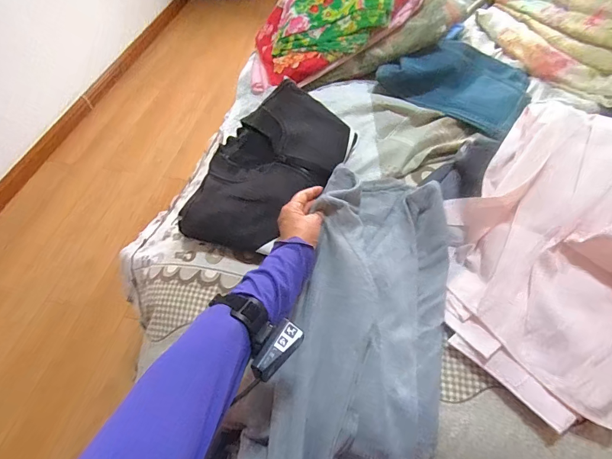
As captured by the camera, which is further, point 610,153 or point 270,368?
point 610,153

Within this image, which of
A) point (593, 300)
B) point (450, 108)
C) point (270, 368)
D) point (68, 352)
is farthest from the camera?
point (68, 352)

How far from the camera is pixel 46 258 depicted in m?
1.30

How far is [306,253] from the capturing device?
20.11 inches

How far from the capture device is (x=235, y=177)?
26.55 inches

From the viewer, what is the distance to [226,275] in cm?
60.7

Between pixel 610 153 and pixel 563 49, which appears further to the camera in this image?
pixel 563 49

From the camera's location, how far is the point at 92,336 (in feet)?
3.88

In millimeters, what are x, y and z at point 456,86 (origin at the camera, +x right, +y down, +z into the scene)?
(325, -311, 807)

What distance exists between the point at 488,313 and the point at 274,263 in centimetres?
30.6

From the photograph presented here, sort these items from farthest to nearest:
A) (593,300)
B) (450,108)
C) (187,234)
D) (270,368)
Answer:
1. (450,108)
2. (187,234)
3. (593,300)
4. (270,368)

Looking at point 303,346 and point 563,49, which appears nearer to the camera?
point 303,346

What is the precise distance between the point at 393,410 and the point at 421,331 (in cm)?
12.0

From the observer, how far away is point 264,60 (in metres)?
0.92

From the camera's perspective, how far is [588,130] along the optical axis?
51.8cm

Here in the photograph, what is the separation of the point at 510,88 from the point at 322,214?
1.719 feet

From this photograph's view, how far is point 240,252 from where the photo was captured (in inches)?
25.09

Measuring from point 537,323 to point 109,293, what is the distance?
1.21m

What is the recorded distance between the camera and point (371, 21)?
2.627 ft

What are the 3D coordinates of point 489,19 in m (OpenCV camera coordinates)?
(0.466, -0.534, 0.950)

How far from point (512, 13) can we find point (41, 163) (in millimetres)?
1572

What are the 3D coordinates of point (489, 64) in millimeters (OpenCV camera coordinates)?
(405, -363, 822)

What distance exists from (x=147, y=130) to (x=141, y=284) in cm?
130.1
